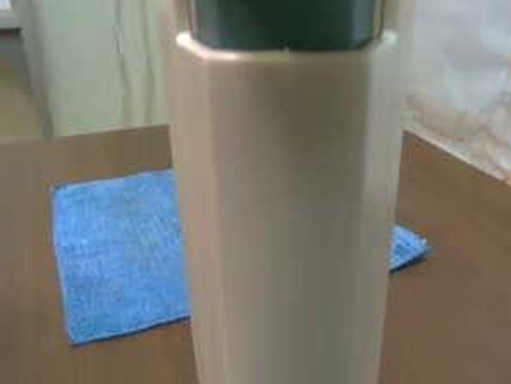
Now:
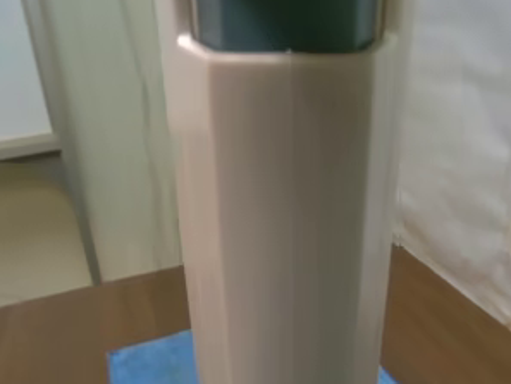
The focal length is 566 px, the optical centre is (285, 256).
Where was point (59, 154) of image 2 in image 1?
[18, 31]
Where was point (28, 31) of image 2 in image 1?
out of view
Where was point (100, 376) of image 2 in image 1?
[41, 206]
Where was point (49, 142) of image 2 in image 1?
[7, 18]
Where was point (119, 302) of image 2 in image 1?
[71, 151]
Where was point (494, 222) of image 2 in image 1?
[498, 60]
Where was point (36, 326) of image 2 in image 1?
out of view
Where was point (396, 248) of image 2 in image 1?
hidden
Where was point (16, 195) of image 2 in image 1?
out of view
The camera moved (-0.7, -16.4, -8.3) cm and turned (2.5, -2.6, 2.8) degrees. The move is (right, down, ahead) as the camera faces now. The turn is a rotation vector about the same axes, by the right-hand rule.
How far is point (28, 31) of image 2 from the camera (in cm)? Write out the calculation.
In image 1: out of view, so can't triangulate
Estimated depth ≈ 128.5 cm
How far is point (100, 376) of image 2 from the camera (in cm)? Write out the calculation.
In image 1: (41, 206)
Lens distortion: small
Without the rotation = (41, 206) rotated by (-2.5, 2.6, -2.8) degrees = (70, 243)
Disparity in y = 243 - 376 = -133 px
Pixels from centre = 243 - 256 = -13 px
Depth = (focal length × move down - pixels from centre × move ahead) / disparity = (566 × (-16.4) - (-13) × (-8.3)) / (-133) = (-9282.4 - 107.9) / (-133) = -9390.3 / (-133) = 70.6 cm
